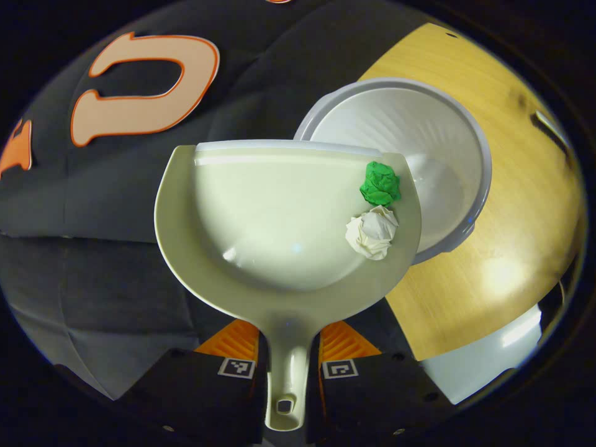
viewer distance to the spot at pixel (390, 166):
15.1cm
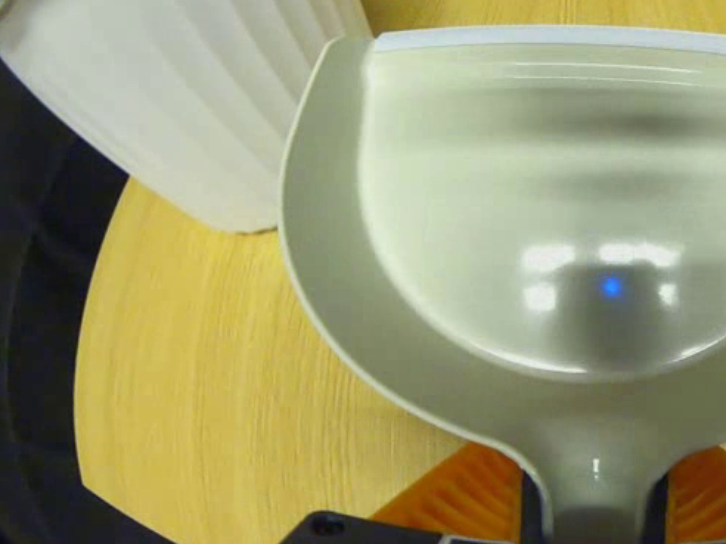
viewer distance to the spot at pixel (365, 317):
14.8cm
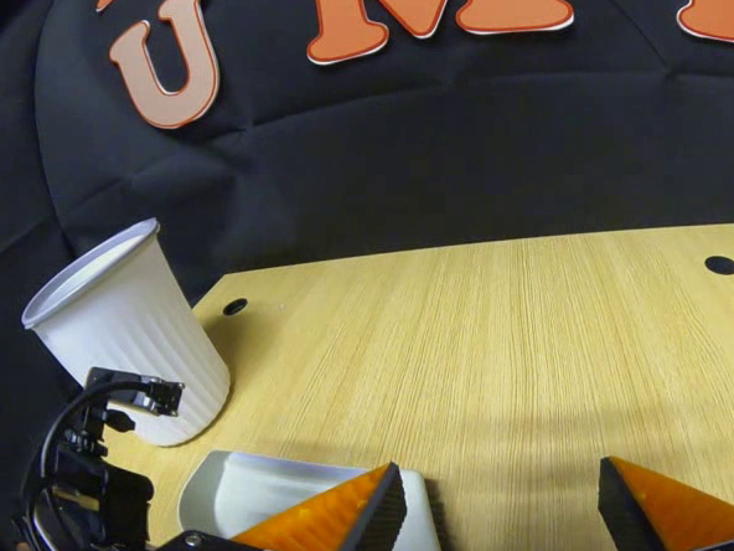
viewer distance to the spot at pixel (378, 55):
50.4cm
